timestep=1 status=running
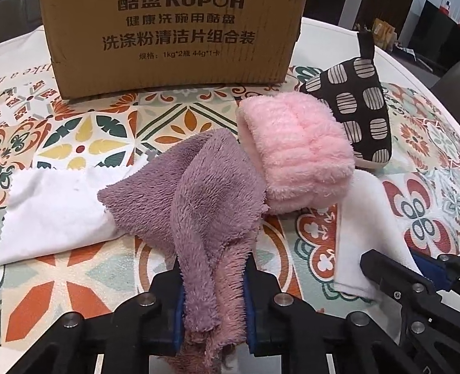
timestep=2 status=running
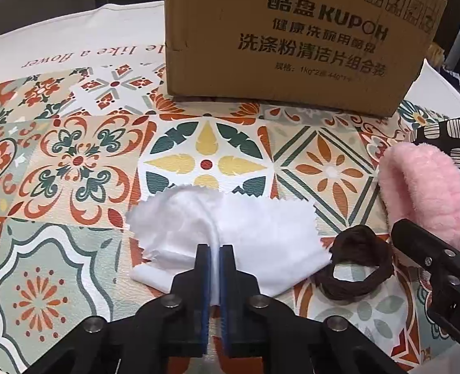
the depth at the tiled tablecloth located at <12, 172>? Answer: 5.5 in.
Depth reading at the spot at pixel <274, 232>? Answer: 5.4 in.
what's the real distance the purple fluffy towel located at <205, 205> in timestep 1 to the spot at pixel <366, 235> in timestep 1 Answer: 4.3 in.
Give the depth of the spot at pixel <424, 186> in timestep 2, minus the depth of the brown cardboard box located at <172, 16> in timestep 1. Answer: -1.9 in.
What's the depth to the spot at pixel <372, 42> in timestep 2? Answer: 6.1 in.
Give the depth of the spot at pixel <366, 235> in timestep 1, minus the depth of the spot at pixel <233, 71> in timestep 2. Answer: -1.3 in.
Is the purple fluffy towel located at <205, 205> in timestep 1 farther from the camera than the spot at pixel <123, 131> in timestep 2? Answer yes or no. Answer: No.
